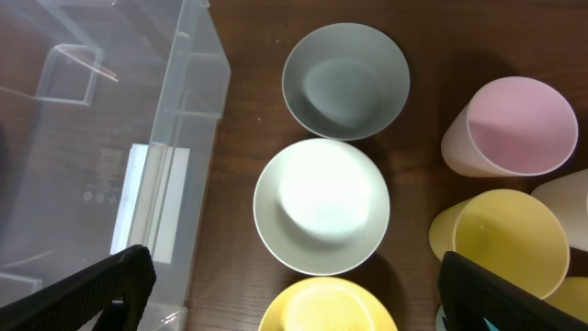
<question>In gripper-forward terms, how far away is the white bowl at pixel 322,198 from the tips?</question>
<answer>Approx. 19.1 centimeters</answer>
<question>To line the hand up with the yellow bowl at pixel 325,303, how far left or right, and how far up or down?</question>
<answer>3.2 centimeters right; 17.0 centimeters down</answer>
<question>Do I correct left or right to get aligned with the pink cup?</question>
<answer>Right</answer>
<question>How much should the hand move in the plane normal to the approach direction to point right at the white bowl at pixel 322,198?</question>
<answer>3.0 centimeters right; 8.7 centimeters down</answer>
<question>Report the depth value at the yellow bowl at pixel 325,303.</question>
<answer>Approx. 28.6 centimeters</answer>
